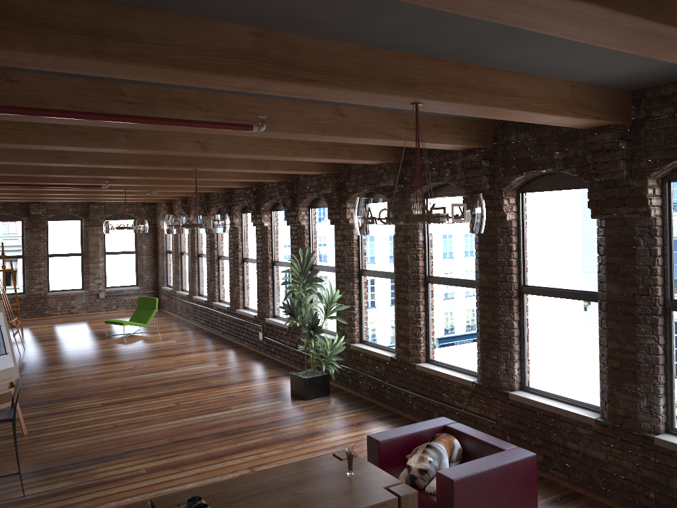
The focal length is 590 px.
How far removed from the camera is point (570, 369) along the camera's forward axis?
540cm

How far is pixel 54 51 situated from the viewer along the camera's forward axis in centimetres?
249

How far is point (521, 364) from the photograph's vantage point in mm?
5868

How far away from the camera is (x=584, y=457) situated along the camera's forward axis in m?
5.09

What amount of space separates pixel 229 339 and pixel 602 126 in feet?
31.0

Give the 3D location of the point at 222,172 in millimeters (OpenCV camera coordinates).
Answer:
(-1783, -829, 8999)

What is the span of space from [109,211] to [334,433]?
1240 cm

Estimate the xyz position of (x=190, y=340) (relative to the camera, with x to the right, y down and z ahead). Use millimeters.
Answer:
(-3125, 2411, 12386)

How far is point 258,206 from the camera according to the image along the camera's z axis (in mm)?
10901

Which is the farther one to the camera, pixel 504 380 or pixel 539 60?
pixel 504 380

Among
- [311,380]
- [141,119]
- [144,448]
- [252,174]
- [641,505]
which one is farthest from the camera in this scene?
[252,174]

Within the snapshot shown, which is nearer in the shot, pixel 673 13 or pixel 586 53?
pixel 673 13

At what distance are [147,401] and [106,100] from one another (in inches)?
212

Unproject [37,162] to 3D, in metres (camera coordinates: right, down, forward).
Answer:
(-3.28, -0.70, 6.38)

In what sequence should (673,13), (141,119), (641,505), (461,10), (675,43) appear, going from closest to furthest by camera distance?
(461,10)
(673,13)
(675,43)
(141,119)
(641,505)

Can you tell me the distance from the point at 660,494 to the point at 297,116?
4089mm

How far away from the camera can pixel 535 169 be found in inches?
214

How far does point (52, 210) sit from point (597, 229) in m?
15.0

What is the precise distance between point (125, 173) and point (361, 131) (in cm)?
453

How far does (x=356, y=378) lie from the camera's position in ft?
26.9

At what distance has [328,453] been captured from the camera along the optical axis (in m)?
6.12

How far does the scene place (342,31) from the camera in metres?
3.06

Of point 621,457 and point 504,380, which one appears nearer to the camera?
point 621,457
